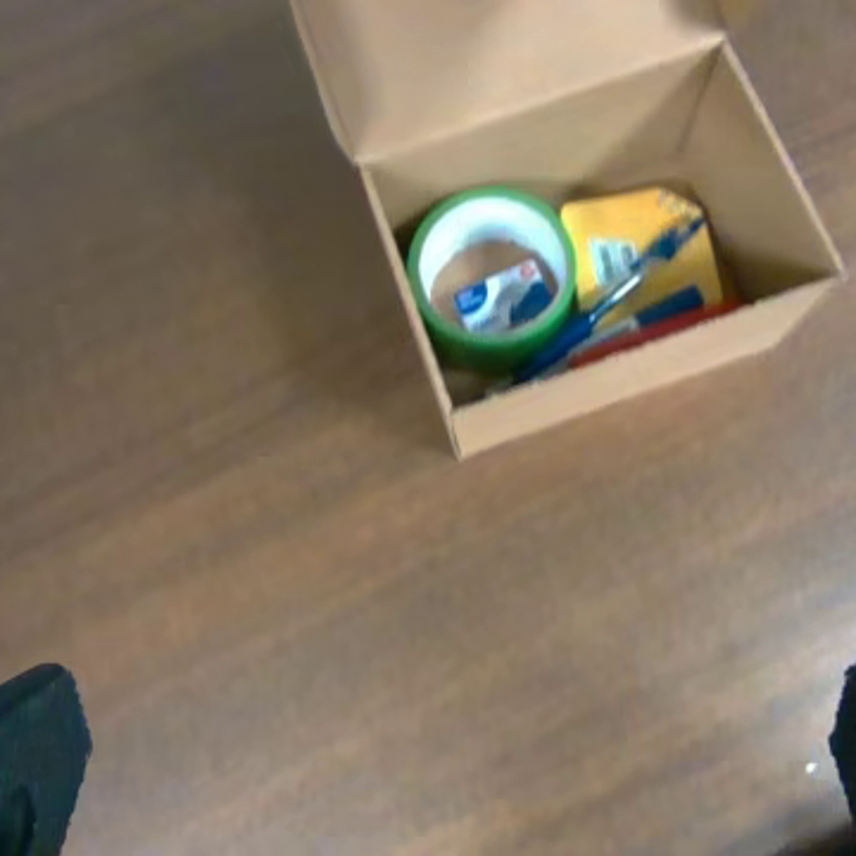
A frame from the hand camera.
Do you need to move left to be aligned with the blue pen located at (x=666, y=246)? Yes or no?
no
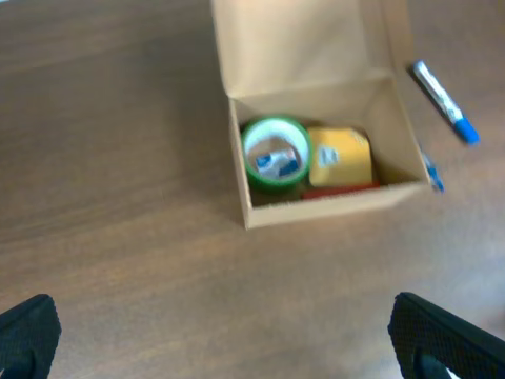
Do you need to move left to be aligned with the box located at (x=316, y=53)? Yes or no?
no
